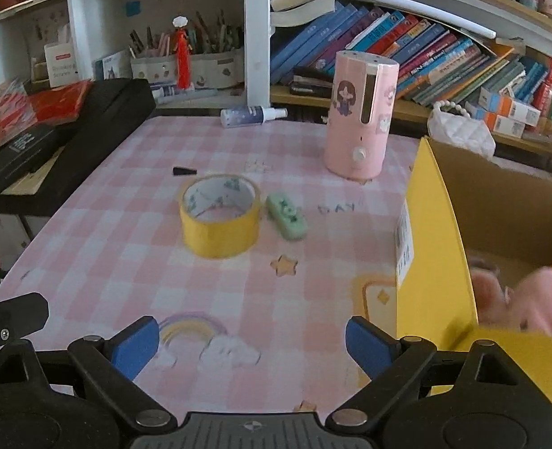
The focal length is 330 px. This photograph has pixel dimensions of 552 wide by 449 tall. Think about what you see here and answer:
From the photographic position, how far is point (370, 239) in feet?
1.154

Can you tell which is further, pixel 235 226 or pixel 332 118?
pixel 332 118

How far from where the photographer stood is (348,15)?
0.544 m

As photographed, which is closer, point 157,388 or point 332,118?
point 157,388

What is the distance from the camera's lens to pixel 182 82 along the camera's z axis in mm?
564

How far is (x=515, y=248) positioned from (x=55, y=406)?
43.4cm

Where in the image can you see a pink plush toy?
[541,302]

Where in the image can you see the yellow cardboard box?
[433, 257]

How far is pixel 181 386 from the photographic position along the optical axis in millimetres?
215

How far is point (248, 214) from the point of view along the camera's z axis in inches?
12.22

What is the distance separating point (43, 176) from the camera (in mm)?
405

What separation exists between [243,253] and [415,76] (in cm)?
53.6

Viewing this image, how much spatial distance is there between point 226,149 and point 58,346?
0.364m

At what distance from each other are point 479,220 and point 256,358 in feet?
0.902

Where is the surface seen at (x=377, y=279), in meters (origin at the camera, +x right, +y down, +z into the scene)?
(0.098, 0.052, 0.308)

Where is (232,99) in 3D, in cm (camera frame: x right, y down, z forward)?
(-9.1, -27.1, 68.8)

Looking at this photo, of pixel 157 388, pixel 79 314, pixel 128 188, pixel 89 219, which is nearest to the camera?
pixel 157 388

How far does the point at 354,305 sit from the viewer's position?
0.928 feet

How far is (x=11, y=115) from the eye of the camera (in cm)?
49.1
